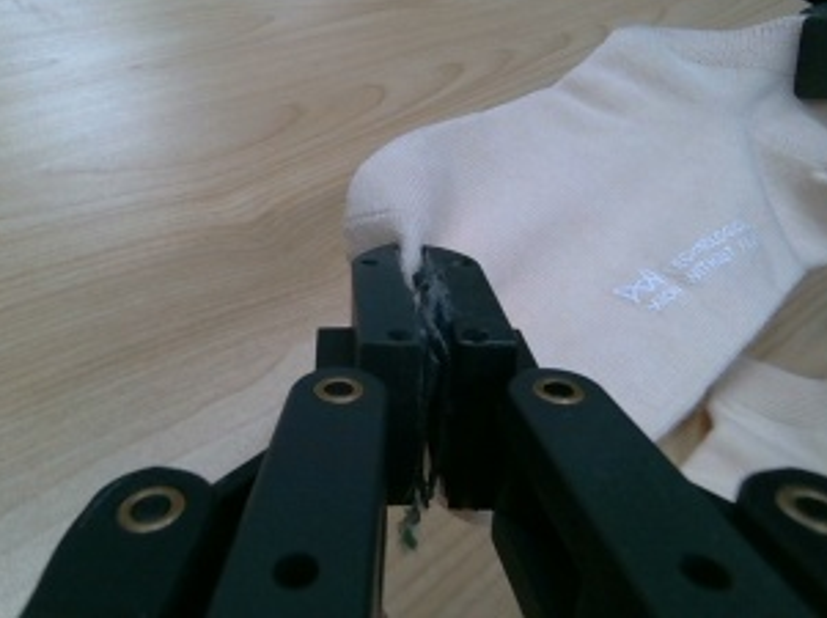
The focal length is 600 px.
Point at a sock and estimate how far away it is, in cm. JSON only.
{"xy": [644, 193], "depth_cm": 13.8}
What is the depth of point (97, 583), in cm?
5.0
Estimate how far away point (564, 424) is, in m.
0.067
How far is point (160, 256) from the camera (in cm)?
18.3
